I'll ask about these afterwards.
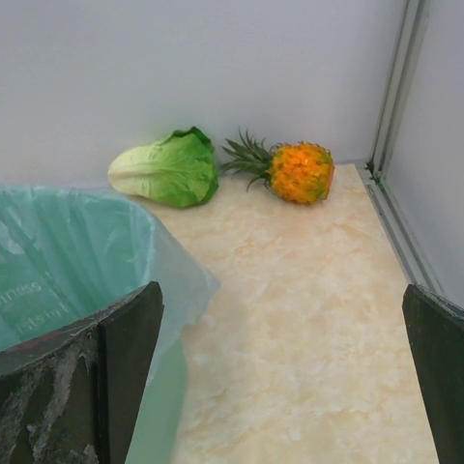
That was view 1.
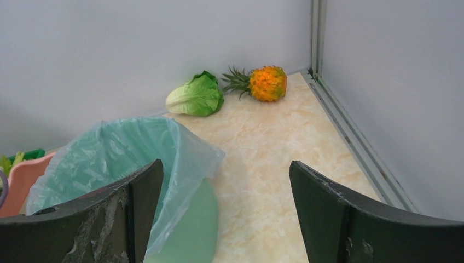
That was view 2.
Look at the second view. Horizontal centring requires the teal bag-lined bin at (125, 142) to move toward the right.
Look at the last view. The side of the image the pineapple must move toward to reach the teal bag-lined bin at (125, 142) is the left.
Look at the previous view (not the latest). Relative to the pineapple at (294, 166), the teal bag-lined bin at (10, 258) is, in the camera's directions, 10.3 inches to the left, 5.1 inches down and 11.2 inches back.
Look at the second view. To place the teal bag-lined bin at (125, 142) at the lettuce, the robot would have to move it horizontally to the right in the image.
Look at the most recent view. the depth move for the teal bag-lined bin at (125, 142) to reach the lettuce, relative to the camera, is farther
